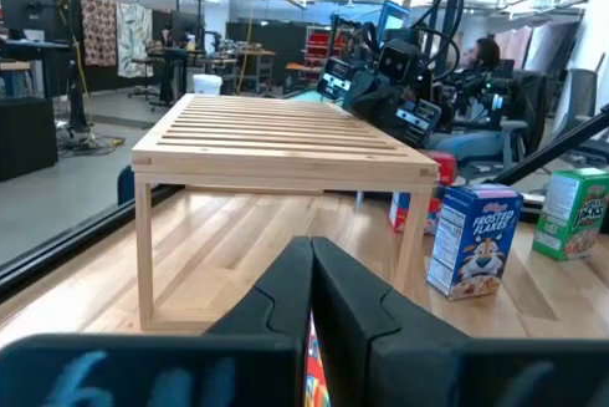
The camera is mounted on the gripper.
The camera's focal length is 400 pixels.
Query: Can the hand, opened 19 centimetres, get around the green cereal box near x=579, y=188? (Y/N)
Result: Y
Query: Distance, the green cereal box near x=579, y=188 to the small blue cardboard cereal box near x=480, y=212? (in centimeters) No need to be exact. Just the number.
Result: 22
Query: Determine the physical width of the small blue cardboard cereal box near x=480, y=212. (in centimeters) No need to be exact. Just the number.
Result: 8
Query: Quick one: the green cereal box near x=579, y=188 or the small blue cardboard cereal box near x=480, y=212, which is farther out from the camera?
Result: green cereal box
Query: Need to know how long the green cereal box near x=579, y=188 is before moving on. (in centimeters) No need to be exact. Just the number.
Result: 13
